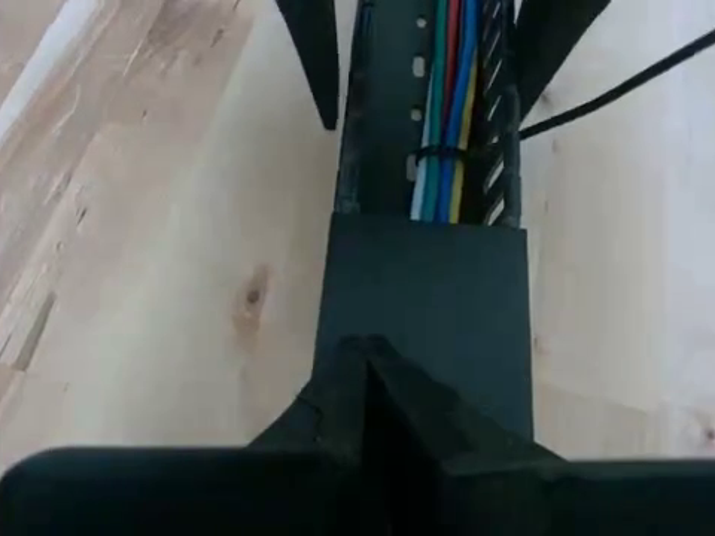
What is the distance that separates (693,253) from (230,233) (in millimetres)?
146

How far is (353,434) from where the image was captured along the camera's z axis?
0.208 feet

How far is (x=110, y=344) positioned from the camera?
138mm

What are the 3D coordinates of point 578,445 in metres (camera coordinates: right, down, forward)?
(0.062, 0.050, 0.140)

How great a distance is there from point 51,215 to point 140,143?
0.04 m

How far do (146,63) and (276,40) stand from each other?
0.05 metres

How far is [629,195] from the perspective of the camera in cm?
16.4

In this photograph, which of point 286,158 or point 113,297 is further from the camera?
point 286,158

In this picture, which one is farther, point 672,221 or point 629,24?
point 629,24

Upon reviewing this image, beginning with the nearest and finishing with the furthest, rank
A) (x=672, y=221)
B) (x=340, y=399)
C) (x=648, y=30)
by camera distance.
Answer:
(x=340, y=399), (x=672, y=221), (x=648, y=30)

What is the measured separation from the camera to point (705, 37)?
0.614 ft

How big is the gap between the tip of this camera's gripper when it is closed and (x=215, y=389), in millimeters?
54

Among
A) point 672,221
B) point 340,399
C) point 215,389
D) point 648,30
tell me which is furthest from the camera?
point 648,30

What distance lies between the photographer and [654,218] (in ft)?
0.53

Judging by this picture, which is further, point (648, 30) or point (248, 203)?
point (648, 30)

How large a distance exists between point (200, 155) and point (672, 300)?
0.16 meters

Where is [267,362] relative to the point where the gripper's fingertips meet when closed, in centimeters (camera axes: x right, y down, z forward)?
(-2.8, 0.9, 3.3)

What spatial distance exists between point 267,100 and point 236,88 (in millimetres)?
13

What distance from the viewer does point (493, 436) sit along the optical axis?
64mm

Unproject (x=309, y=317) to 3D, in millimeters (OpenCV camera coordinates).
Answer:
(-15, 15, 148)

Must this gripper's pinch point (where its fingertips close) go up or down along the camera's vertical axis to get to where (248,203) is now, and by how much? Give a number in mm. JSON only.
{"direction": "up", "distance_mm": 41}

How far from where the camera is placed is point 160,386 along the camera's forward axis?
136 millimetres

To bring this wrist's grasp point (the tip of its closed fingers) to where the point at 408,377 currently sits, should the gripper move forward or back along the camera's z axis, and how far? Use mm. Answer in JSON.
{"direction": "back", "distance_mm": 26}

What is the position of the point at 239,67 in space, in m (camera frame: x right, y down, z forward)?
(-0.044, -0.074, 0.174)

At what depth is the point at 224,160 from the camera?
16.1cm

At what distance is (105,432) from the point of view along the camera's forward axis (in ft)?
0.43

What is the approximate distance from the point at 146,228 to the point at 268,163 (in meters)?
0.05
